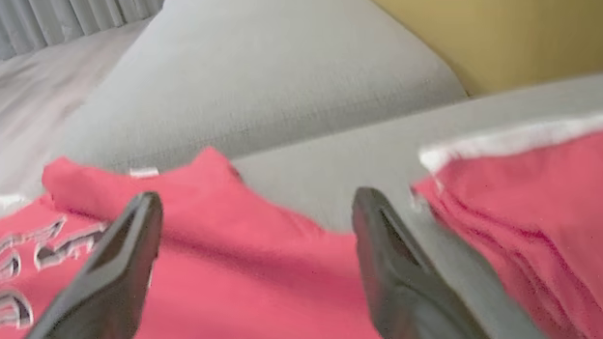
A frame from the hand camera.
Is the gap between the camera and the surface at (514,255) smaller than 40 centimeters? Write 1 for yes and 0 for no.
1
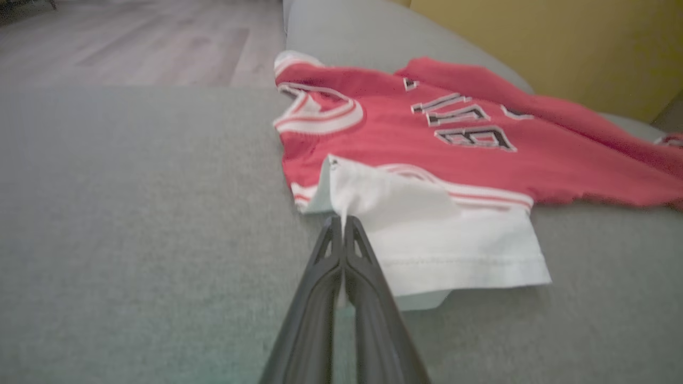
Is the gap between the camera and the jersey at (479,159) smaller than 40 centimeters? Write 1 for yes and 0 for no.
1
